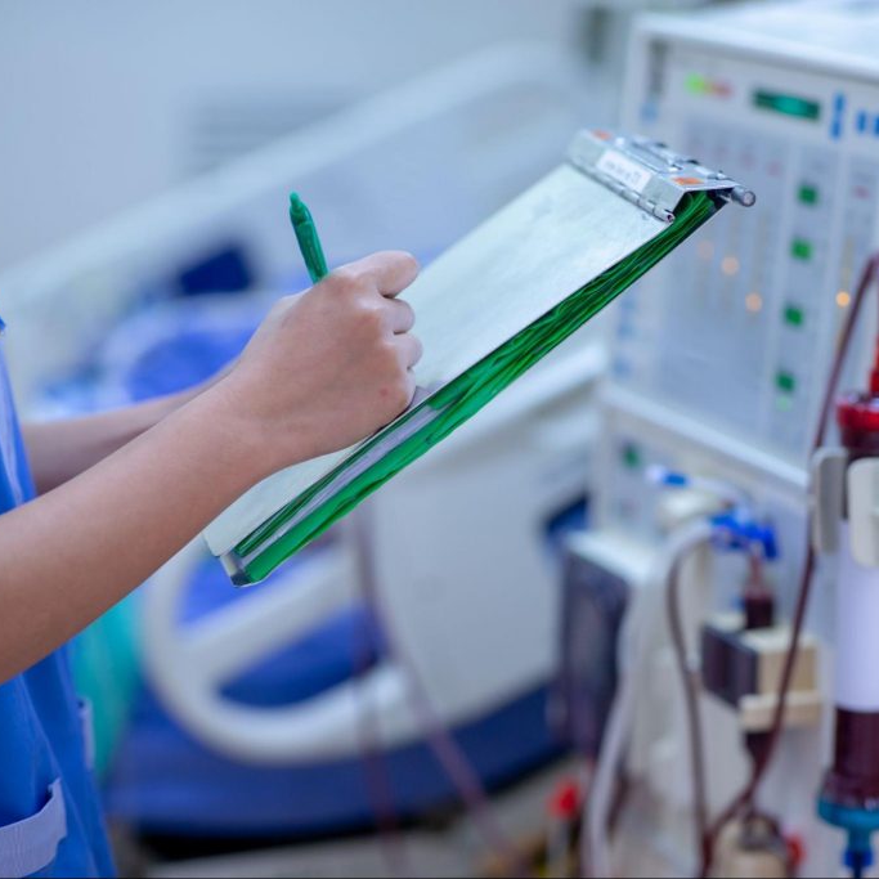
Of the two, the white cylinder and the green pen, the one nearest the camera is the green pen.
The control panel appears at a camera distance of 1.78 m.
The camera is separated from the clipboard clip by 1.37 m.
